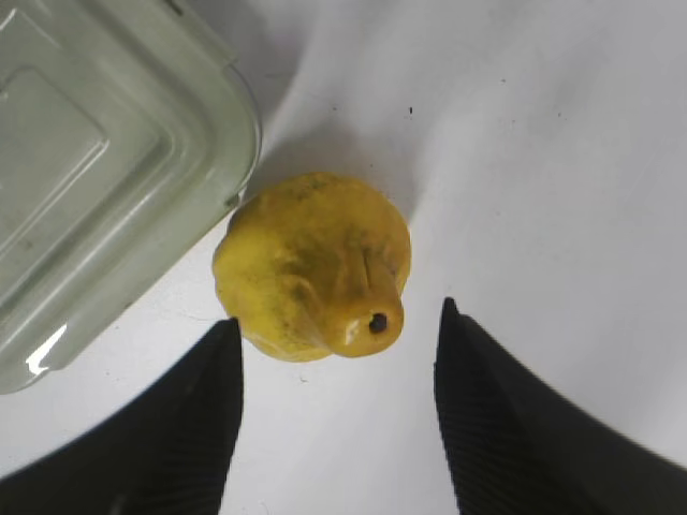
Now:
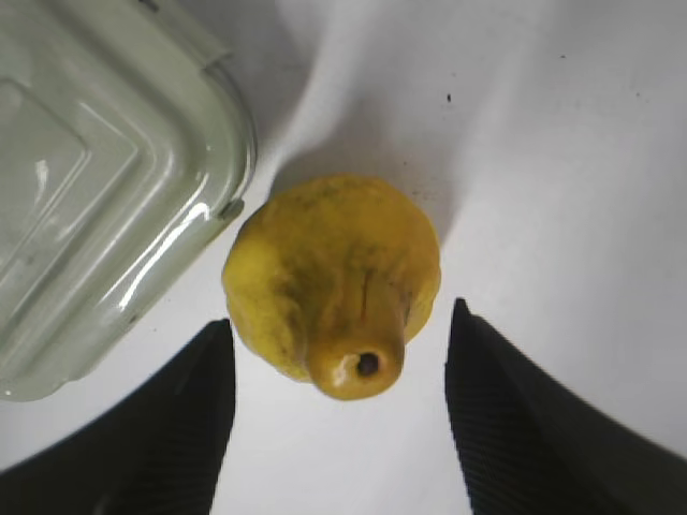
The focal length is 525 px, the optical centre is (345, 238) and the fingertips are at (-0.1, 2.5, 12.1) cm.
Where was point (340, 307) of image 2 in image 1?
[349, 278]
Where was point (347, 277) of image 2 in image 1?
[348, 255]
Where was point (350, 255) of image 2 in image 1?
[347, 238]
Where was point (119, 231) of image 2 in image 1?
[128, 214]
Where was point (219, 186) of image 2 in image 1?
[232, 174]
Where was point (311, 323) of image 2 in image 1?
[326, 292]
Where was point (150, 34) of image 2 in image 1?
[178, 35]
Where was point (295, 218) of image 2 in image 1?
[291, 207]
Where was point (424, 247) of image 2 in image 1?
[400, 234]
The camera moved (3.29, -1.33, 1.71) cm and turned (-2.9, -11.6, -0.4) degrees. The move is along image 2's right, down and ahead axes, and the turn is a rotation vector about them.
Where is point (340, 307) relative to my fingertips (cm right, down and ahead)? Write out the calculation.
Match in image 1: (349, 278)
Lens distortion: small
Corrected for the turn = (349, 278) rotated by (2.9, 11.6, 0.4) degrees = (457, 252)
Disparity in x = 457 - 340 = 117 px
Pixels from centre = 457 - 345 = 112 px
Depth = (focal length * move right - pixels from centre * move ahead) / disparity = (525 * 3.29 - 112 * 1.71) / 117 = (1727.25 - 191.52) / 117 = 1535.73 / 117 = 13.1 cm
Right of the camera = (x - centre x) * depth / focal length = (340 - 345) * 13.1 / 525 = -0.1 cm
Down from the camera = (y - centre y) * depth / focal length = (307 - 238) * 13.1 / 525 = 1.7 cm
From the fingertips = (right, down, depth) - fingertips = (-0.1, 1.7, 13.1) - (-0.1, 2.5, 12.1) = (0.0, -0.8, 1.0) cm
Between the fingers? maybe
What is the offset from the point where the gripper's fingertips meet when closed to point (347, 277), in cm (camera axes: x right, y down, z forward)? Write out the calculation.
Match in image 1: (348, 255)
Lens distortion: small
Corrected for the turn = (348, 255) rotated by (2.9, 11.6, 0.4) degrees = (456, 229)
Disparity in x = 456 - 347 = 109 px
Pixels from centre = 456 - 345 = 111 px
Depth = (focal length * move right - pixels from centre * move ahead) / disparity = (525 * 3.29 - 111 * 1.71) / 109 = (1727.25 - 189.81) / 109 = 1537.44 / 109 = 14.1 cm
Right of the camera = (x - centre x) * depth / focal length = (347 - 345) * 14.1 / 525 = 0.1 cm
Down from the camera = (y - centre y) * depth / focal length = (277 - 238) * 14.1 / 525 = 1.0 cm
From the fingertips = (right, down, depth) - fingertips = (0.1, 1.0, 14.1) - (-0.1, 2.5, 12.1) = (0.2, -1.5, 2.0) cm
Between the fingers? no
